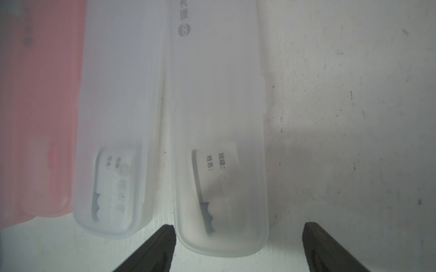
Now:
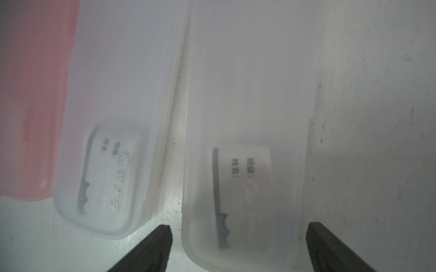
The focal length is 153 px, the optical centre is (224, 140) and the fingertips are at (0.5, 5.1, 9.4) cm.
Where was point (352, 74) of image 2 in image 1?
[297, 72]
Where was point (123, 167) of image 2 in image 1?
[124, 177]
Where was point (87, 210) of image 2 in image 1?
[99, 217]
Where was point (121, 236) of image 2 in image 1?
[128, 235]
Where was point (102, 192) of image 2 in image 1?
[110, 200]
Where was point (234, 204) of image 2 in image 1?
[213, 193]
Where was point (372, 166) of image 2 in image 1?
[327, 146]
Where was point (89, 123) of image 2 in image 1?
[96, 146]
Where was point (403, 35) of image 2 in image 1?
[333, 34]
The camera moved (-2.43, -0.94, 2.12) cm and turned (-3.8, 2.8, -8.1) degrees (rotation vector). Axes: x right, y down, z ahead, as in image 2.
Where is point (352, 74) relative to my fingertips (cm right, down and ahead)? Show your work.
Same point in image 1: (297, 72)
Lens distortion: small
With the camera's turn undone = (297, 72) rotated by (3.8, -2.8, 8.1) degrees = (300, 72)
Shift in x = 300 - 352 = -52 px
Pixels from centre = 300 - 224 = 76 px
Depth = (focal length * move right - pixels from centre * move ahead) / shift = (153 * (-2.43) - 76 * 2.12) / (-52) = (-371.79 - 161.12) / (-52) = -532.91 / (-52) = 10.2 cm
Right of the camera ≈ 8.5 cm
Down from the camera ≈ -4.2 cm
From the fingertips = (right, down, depth) - fingertips = (8.5, -4.2, 10.2) - (0.5, 5.1, 9.4) = (8.0, -9.3, 0.8) cm
Between the fingers? no
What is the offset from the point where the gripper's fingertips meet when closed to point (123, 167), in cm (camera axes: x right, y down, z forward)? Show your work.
Same point in image 1: (124, 177)
Lens distortion: small, but non-square pixels can throw off triangulation
Estimated depth ≈ 10.3 cm
Right of the camera = (x - centre x) * depth / focal length = (123 - 224) * 10.3 / 153 = -6.8 cm
Down from the camera = (y - centre y) * depth / focal length = (167 - 140) * 10.3 / 153 = 1.8 cm
From the fingertips = (right, down, depth) - fingertips = (-6.8, 1.8, 10.3) - (0.5, 5.1, 9.4) = (-7.3, -3.3, 0.9) cm
Between the fingers? no
